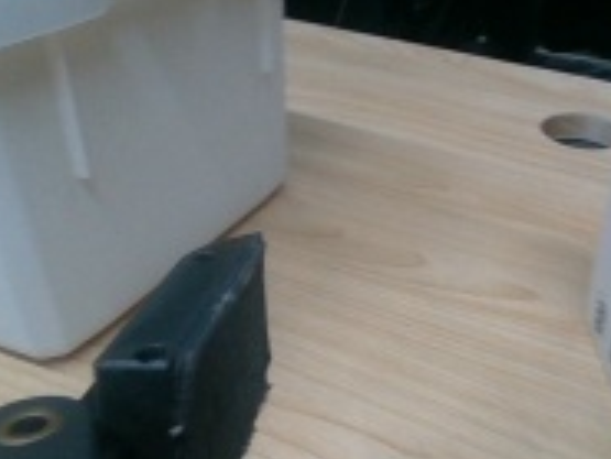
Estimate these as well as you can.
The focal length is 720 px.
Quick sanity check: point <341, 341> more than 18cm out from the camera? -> Yes
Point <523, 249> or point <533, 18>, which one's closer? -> point <523, 249>
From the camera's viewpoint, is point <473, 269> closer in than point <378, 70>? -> Yes
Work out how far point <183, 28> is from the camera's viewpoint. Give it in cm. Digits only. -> 25.9
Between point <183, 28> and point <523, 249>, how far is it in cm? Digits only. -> 16.6
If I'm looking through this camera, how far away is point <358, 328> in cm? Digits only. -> 26.9
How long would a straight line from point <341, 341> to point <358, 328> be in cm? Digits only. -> 0.9
